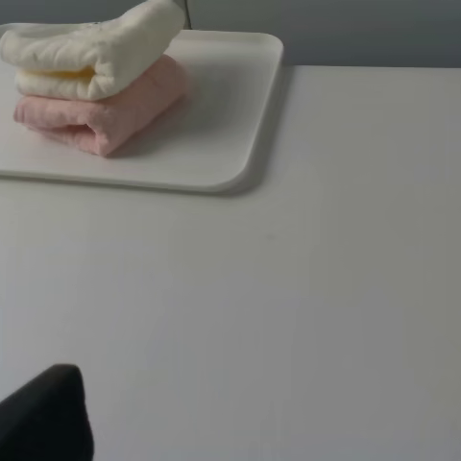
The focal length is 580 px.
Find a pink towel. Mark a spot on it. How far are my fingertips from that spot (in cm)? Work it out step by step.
Where the fingertips would meet: pixel (311, 383), depth: about 12.0 cm
Pink towel: pixel (95, 127), depth: about 53.4 cm
Forward = object depth - fingertip depth = 53.4 - 12.0 = 41.4 cm
Right of the fingertips: about -18.2 cm
Down from the fingertips: about -12.9 cm
Straight-line distance = sqrt(forward^2 + right^2 + down^2) = sqrt(41.4^2 + (-18.2)^2 + (-12.9)^2) = 47.0 cm
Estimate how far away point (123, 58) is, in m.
0.511
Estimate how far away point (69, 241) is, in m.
0.490
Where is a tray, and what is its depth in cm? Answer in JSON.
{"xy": [198, 148], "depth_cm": 56.7}
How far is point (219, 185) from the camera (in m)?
0.522
